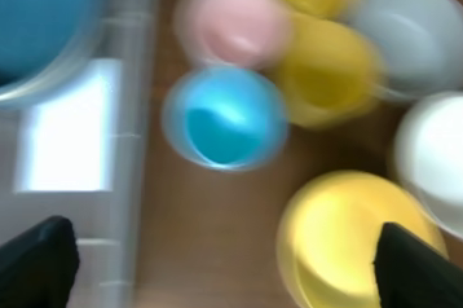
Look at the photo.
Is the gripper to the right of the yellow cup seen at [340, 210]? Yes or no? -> no
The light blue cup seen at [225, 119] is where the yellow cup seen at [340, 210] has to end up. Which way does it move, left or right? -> left
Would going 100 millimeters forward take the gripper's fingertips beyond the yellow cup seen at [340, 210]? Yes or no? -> no
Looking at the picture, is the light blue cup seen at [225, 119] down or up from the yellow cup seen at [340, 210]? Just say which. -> up
